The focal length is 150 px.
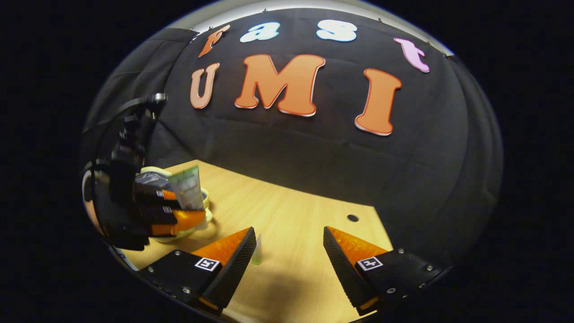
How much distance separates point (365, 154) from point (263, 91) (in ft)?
1.738

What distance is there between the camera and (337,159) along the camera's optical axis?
0.584 meters

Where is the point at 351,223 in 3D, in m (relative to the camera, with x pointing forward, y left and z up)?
(0.479, -0.237, -0.252)

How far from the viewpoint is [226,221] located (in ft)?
1.298

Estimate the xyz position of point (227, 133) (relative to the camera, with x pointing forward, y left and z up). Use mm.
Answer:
(682, 323, 186)

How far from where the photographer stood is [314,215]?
51.9 cm

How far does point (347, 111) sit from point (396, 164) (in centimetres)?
34.1

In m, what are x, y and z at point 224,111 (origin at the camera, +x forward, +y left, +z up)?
(0.635, 0.332, 0.316)

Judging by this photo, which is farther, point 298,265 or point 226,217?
point 226,217

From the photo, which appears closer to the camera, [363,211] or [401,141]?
[401,141]

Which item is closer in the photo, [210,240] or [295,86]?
[210,240]

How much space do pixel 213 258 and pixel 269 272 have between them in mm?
260

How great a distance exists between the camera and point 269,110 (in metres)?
0.577

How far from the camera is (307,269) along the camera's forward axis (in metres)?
0.265

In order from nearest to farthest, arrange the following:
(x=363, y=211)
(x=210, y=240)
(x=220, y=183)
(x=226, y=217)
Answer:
(x=210, y=240), (x=226, y=217), (x=363, y=211), (x=220, y=183)

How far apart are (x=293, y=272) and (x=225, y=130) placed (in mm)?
736

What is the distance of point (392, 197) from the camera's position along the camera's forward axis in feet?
1.858

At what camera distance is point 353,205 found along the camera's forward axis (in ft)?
2.029

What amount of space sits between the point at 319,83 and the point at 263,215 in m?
0.601

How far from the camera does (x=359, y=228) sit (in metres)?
0.449

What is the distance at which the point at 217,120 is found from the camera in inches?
26.30

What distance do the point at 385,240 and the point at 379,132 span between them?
0.476m

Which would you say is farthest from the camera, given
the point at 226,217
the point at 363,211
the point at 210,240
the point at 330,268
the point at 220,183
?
the point at 220,183
